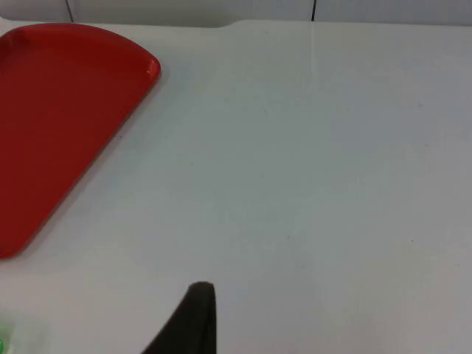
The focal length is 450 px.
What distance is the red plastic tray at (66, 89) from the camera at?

60.9 centimetres.

